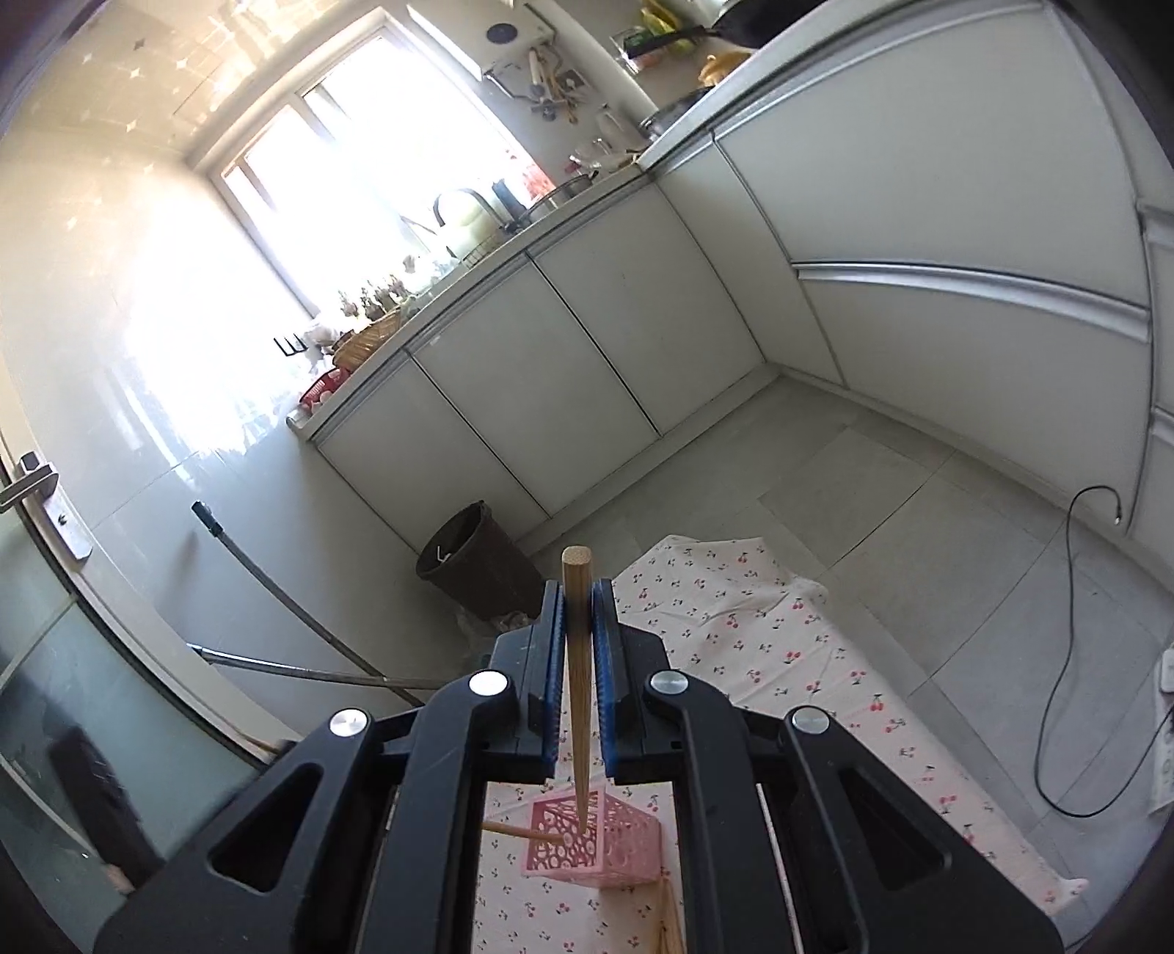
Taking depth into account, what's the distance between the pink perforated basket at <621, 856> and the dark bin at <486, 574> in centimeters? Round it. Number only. 87
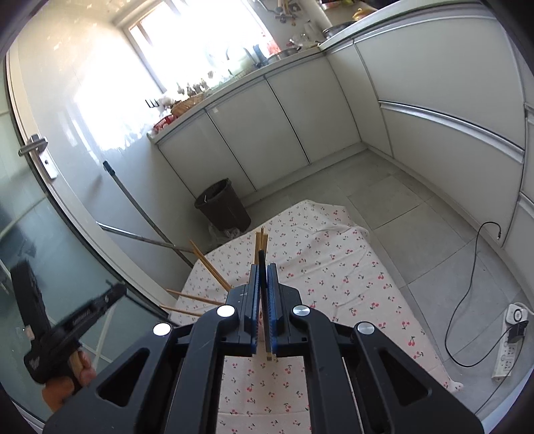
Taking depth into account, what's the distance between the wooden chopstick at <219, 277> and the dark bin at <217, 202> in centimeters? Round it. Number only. 78
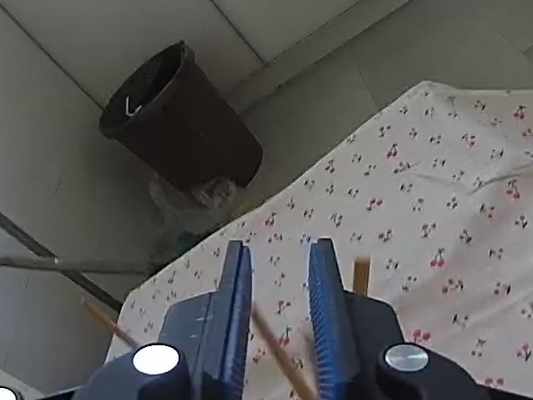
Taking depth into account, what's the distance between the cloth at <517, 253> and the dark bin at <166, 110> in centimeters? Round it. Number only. 76
